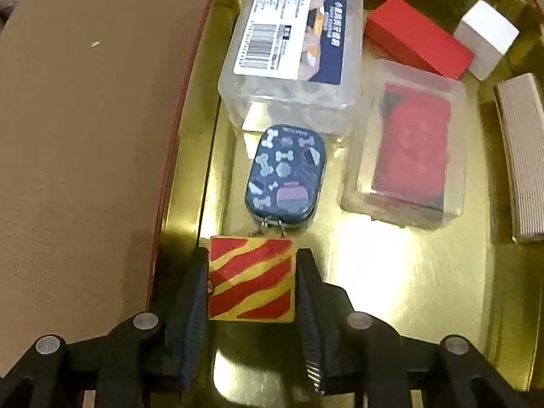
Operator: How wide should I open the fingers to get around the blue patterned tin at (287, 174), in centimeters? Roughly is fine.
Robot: roughly 3 cm
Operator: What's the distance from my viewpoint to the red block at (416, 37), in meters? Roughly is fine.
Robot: Around 0.15 m.
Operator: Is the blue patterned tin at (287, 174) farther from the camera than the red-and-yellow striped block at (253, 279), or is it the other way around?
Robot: The blue patterned tin is further away.
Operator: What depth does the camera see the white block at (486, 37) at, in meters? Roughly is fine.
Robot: It's about 0.13 m away.
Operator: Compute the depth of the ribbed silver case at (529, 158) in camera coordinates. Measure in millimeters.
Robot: It's about 116 mm away.
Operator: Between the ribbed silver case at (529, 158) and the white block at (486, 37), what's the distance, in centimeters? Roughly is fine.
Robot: The distance is about 7 cm.
